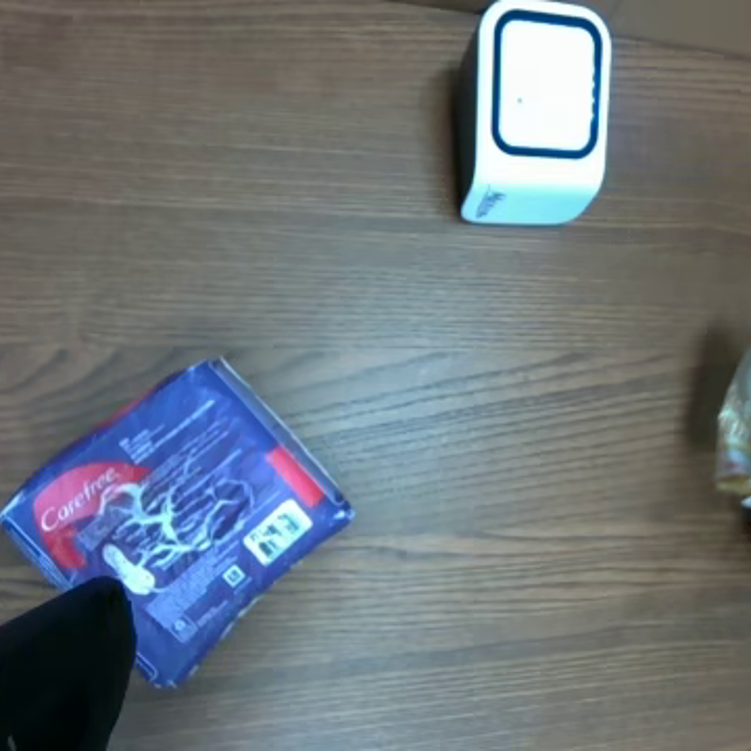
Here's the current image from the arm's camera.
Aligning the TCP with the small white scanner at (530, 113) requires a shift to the right.
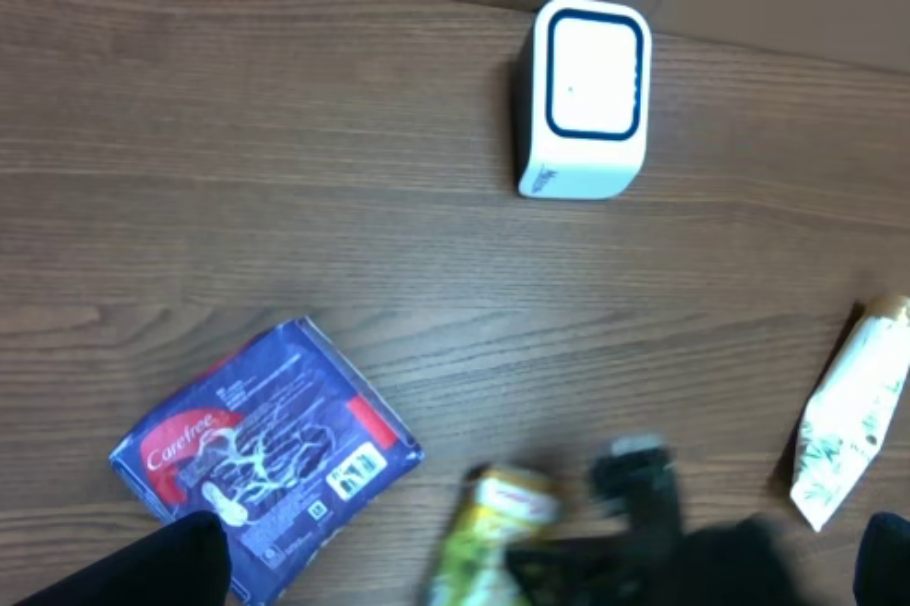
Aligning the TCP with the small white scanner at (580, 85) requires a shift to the right.
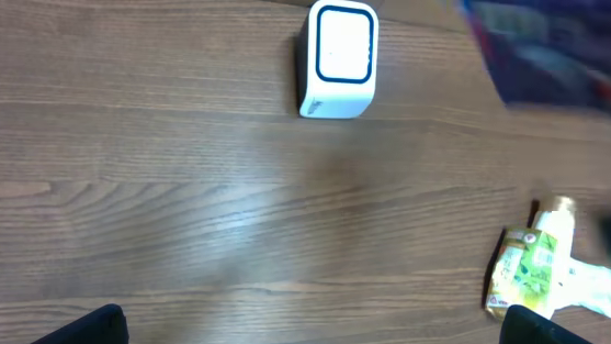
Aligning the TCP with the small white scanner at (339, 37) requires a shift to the right.
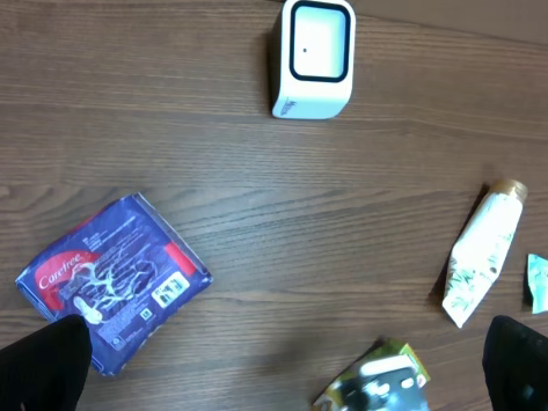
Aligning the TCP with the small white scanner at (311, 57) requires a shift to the right.
